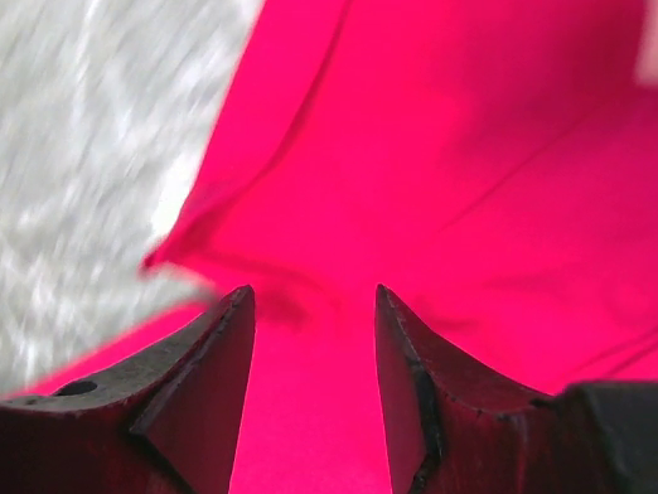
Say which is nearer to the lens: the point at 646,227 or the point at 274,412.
the point at 646,227

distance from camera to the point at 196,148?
23.1 centimetres

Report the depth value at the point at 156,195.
24.5 centimetres

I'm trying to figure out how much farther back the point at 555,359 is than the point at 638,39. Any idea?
4.9 centimetres

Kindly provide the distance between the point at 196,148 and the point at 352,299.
10.2 centimetres

